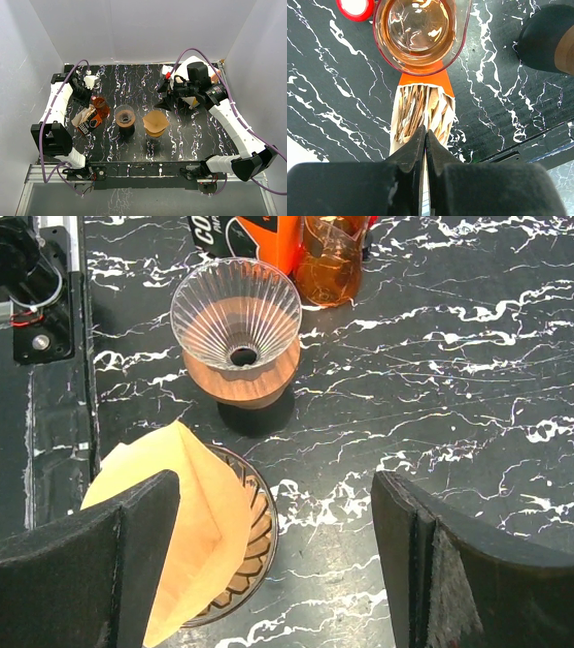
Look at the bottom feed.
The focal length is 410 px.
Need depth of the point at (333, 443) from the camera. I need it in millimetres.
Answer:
472mm
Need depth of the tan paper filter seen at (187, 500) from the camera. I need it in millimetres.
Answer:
276mm
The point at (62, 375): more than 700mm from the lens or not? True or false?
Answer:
False
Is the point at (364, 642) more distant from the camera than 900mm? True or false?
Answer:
False
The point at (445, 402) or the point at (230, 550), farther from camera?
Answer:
The point at (445, 402)
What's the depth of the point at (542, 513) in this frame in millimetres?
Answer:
452mm
